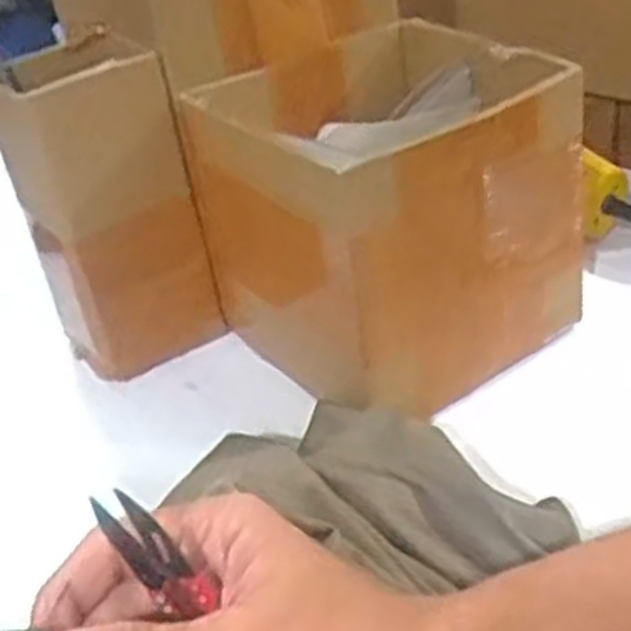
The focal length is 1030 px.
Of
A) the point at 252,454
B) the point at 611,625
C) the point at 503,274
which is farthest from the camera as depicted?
the point at 503,274

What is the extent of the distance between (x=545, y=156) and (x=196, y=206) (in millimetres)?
191

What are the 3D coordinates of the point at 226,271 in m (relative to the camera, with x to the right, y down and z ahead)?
(-0.050, -0.025, 0.590)

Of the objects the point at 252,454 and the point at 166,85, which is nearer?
the point at 252,454

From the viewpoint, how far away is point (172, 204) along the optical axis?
585 millimetres

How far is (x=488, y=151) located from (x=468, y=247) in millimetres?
52

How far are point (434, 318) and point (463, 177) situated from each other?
7.7 cm

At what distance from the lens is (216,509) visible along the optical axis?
0.353 m

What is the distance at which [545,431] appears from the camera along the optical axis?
0.517 meters

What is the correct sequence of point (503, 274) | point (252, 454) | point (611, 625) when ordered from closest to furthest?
point (611, 625) < point (252, 454) < point (503, 274)

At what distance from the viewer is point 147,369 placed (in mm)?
607

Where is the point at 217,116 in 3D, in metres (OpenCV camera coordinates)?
(-0.048, -0.099, 0.519)

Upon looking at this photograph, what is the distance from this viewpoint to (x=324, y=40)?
59.2 cm

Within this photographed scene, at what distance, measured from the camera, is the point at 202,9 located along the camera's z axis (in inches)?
21.01

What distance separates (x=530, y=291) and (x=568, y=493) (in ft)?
0.400

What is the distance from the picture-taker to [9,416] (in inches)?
23.57

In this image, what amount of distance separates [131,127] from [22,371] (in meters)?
0.168

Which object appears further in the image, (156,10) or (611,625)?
(156,10)

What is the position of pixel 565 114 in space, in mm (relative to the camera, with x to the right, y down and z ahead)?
(124, -100, 505)

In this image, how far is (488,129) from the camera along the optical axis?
0.485m

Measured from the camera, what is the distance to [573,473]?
19.27 inches

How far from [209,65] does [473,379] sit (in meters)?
0.218

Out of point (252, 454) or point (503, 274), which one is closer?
point (252, 454)
